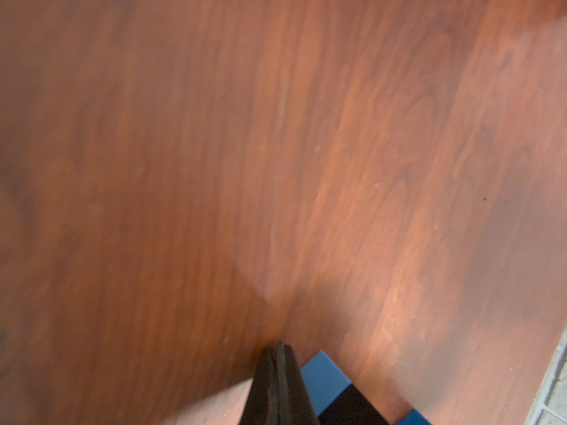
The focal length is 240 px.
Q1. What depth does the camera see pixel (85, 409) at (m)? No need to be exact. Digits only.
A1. 0.06

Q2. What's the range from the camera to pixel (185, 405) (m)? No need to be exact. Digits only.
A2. 0.08

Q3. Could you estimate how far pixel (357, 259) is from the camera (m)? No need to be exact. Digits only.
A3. 0.11

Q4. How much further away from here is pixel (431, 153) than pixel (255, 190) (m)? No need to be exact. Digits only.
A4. 0.04

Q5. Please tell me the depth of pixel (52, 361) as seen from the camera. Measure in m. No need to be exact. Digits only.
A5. 0.06

